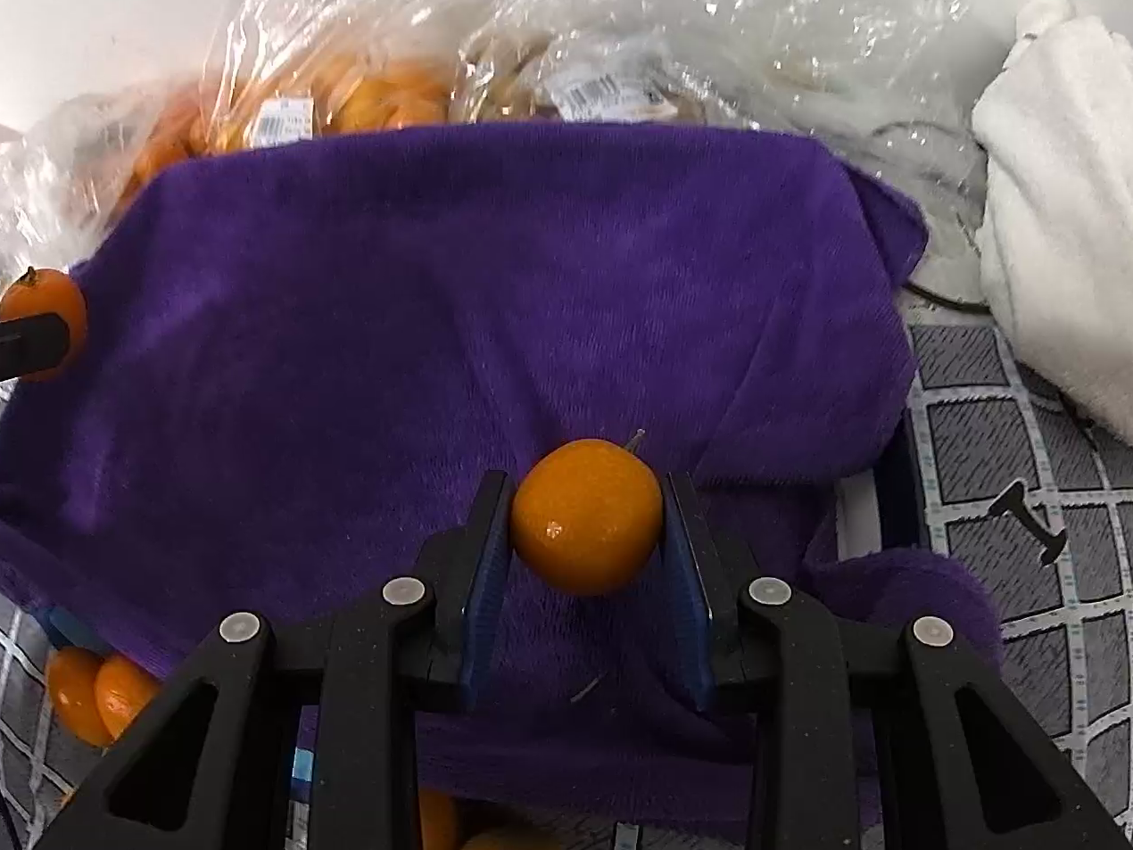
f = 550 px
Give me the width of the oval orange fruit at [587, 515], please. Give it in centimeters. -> 2.9 cm
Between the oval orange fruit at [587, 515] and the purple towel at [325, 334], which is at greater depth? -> the purple towel
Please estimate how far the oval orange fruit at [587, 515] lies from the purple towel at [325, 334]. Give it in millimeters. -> 133 mm
